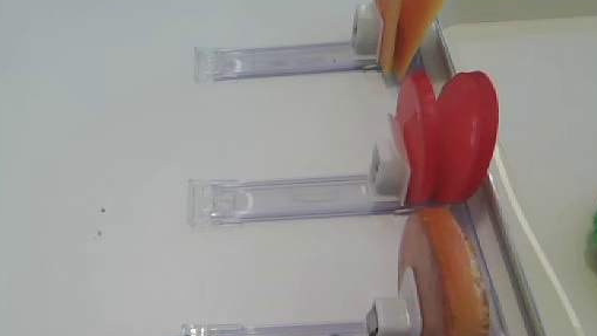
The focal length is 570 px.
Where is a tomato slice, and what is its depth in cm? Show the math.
Pixel: (467, 103)
Endpoints: (464, 200), (469, 72)
Size in pixels = √((469 − 464)² + (200 − 72)²) = 128 px
Physical size ≈ 7.5 cm
Depth = focal length × physical size ÷ size in pixels = 570 × 7.5 ÷ 128 = 33.4 cm
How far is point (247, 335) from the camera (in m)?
0.339
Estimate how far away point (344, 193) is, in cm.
39.7
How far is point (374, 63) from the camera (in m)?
0.470
